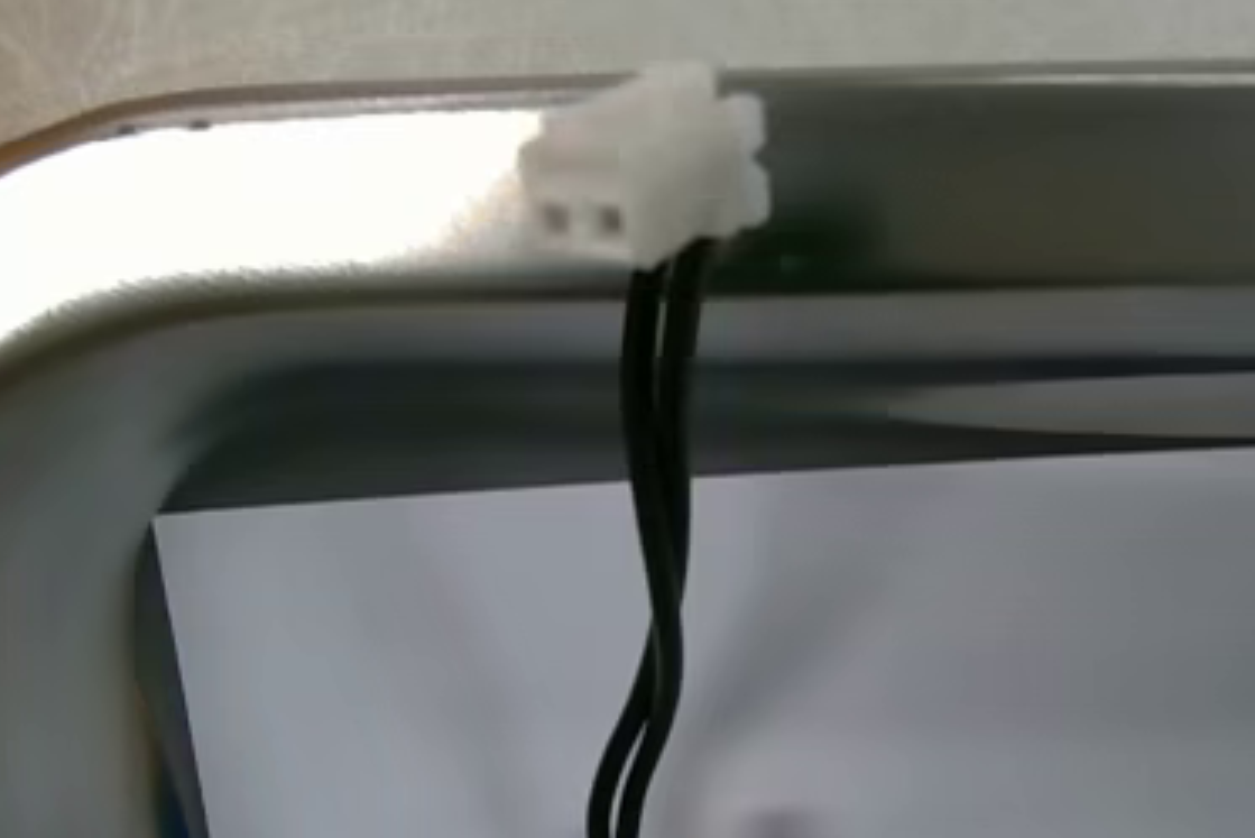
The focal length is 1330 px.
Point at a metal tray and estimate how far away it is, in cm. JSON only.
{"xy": [1031, 136], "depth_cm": 7.0}
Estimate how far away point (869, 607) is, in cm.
10.5
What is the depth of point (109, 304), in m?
0.073
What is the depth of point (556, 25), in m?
0.099
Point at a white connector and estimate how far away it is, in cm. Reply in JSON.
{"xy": [654, 169], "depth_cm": 7.0}
